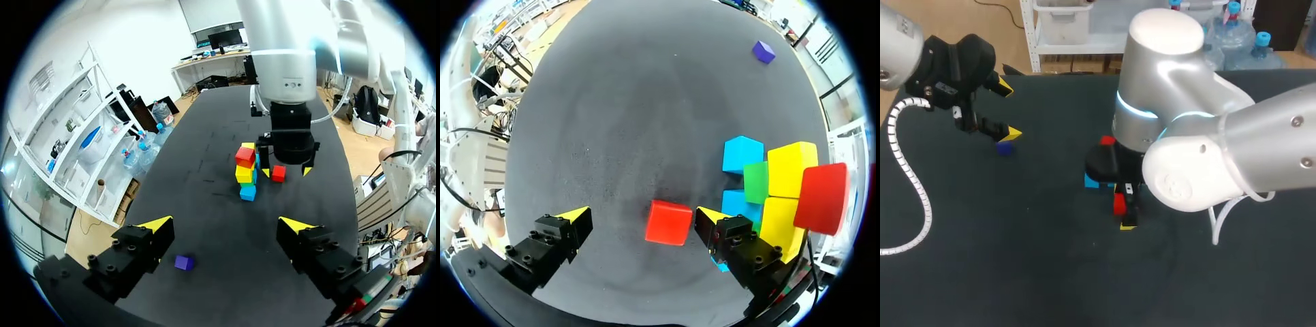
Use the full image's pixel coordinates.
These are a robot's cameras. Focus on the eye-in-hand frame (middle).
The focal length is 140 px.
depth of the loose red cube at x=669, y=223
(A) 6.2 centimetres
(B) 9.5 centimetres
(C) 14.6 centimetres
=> (B) 9.5 centimetres
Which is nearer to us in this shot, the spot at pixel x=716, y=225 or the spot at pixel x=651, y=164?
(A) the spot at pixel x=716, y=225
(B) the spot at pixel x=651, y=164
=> (A) the spot at pixel x=716, y=225
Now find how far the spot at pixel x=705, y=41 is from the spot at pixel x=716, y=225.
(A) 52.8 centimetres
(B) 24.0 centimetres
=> (B) 24.0 centimetres
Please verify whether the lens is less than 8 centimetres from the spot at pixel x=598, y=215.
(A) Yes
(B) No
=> (B) No
